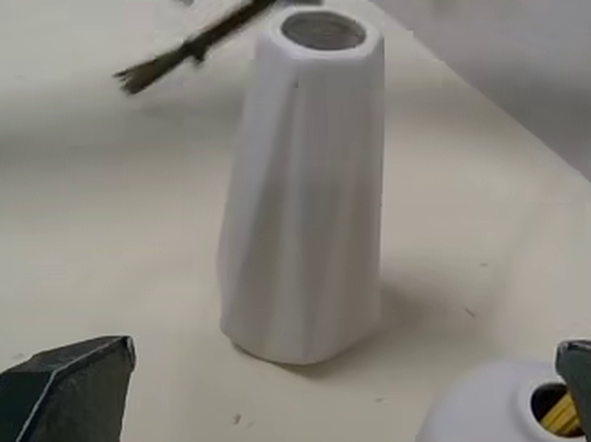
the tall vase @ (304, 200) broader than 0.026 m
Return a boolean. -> True
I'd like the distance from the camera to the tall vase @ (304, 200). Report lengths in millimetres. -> Approximately 260 mm.
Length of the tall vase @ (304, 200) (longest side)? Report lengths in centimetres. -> Approximately 14.4 cm.
